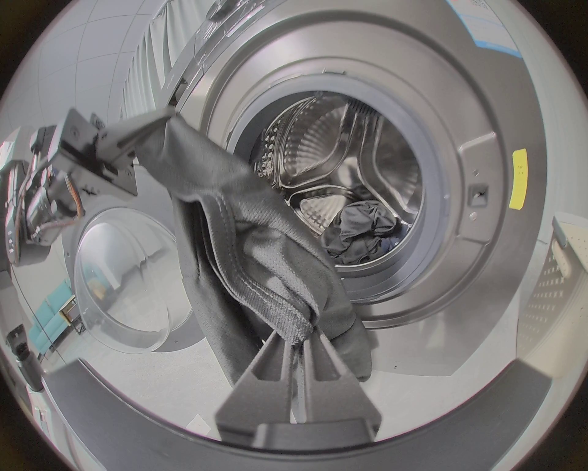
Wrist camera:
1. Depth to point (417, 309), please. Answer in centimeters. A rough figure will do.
18
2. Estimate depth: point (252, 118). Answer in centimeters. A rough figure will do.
17
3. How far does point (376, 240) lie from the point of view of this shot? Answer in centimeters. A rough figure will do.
34
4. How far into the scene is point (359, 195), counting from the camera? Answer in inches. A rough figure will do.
17
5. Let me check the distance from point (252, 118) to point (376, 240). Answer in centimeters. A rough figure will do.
33
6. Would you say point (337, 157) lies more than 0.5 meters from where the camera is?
no
